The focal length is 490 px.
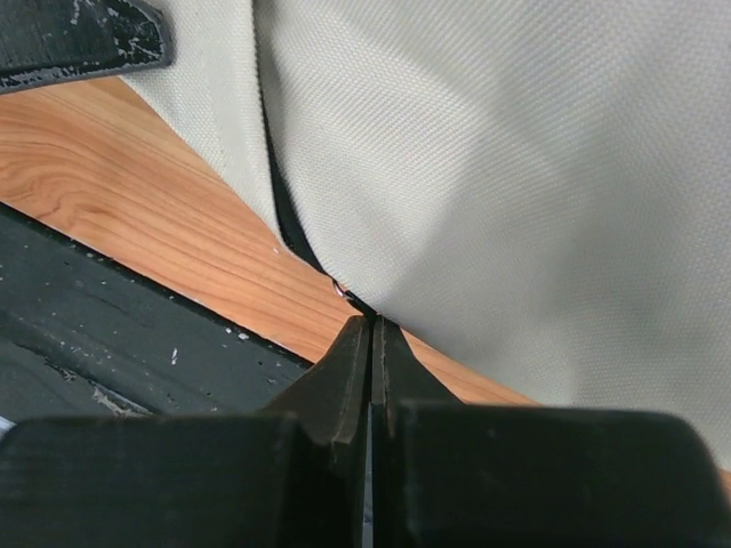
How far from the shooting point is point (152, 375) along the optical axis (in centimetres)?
21.5

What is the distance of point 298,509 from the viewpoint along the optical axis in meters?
0.041

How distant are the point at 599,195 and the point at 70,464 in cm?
12.6

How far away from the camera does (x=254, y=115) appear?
0.126 metres

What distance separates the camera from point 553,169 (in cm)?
12.3

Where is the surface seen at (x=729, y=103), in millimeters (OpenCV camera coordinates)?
(81, -38, 107)

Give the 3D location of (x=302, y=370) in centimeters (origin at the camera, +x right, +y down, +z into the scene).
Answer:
(-2.5, 3.8, 19.6)

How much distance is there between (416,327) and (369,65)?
0.074 m

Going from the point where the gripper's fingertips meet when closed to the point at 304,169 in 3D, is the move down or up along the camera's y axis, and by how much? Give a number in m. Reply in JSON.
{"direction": "up", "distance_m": 0.046}

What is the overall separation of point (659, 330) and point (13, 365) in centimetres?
26.7

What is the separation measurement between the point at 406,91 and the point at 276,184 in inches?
1.71

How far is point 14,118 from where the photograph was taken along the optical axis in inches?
7.01

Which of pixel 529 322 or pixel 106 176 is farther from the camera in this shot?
pixel 106 176

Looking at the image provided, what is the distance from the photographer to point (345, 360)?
10.6 cm

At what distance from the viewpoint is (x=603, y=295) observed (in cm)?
13.9

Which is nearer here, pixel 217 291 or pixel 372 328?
pixel 372 328

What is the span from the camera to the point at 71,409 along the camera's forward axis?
0.759ft

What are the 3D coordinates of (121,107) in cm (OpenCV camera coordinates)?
(-8.3, -5.7, 16.6)

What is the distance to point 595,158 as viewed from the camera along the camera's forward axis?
4.71 inches

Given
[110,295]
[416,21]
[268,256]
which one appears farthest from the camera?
[110,295]

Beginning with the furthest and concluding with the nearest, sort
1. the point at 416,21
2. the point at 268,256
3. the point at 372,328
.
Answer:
the point at 268,256
the point at 372,328
the point at 416,21

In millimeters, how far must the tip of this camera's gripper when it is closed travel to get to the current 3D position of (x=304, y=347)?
49

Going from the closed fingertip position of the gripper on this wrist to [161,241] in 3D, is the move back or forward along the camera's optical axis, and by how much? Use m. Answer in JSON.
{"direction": "forward", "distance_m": 0.037}

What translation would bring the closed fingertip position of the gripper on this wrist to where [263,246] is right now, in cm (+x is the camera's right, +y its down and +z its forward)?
(-3.2, -2.7, 2.8)

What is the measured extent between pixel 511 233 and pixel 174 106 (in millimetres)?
99

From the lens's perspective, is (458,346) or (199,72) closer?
(199,72)

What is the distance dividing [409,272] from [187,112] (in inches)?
2.98
